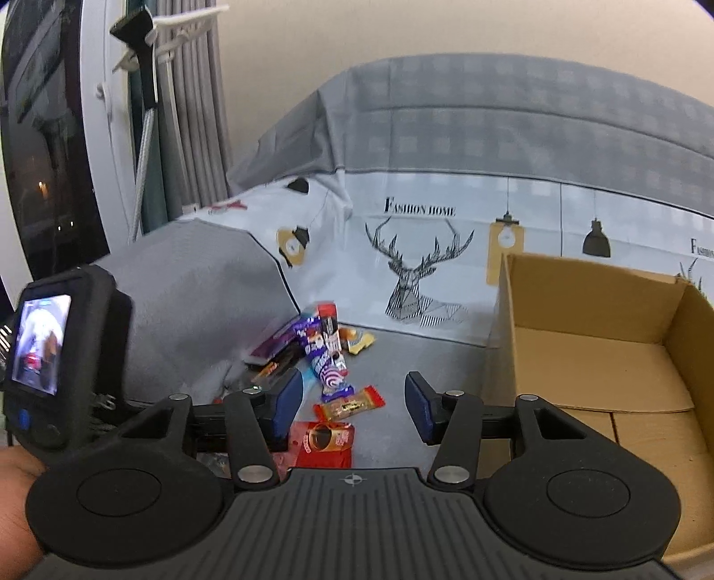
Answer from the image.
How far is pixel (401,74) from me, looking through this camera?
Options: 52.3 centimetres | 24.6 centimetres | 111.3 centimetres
52.3 centimetres
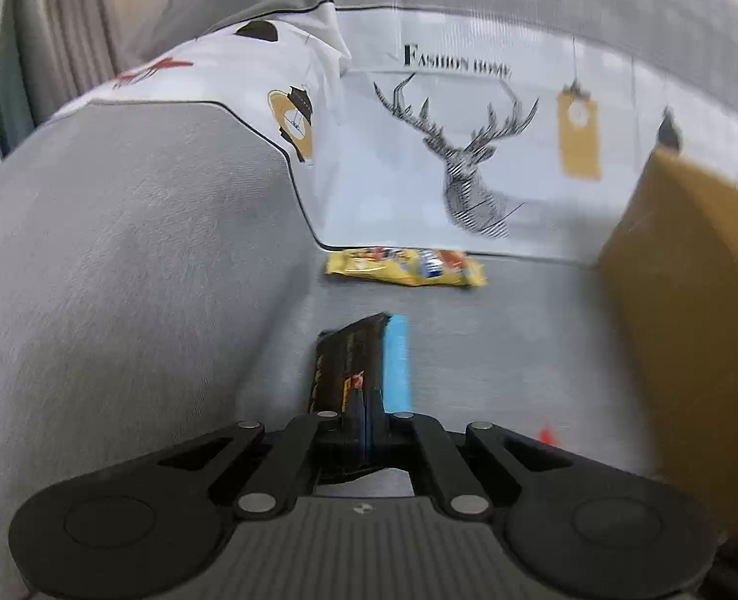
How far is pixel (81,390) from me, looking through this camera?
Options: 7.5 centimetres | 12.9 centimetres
7.5 centimetres
